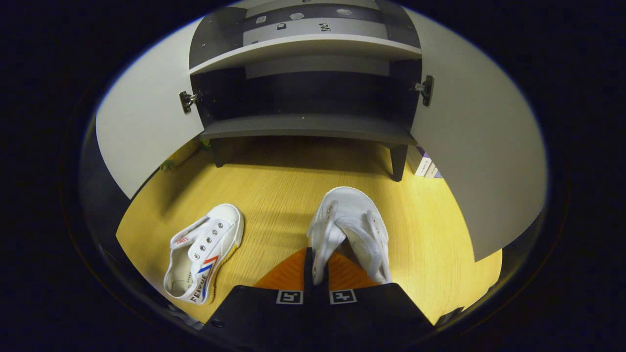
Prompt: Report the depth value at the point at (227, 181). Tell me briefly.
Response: Estimated at 34.1 centimeters.

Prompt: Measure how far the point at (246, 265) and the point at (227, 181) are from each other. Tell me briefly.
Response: Just about 23.5 centimeters.

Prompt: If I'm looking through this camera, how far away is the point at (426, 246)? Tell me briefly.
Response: 20.1 centimeters or so.

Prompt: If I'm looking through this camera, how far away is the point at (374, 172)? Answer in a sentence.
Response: That's 35.4 centimeters.

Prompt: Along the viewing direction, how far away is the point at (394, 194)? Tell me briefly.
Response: Roughly 30.0 centimeters from the viewpoint.

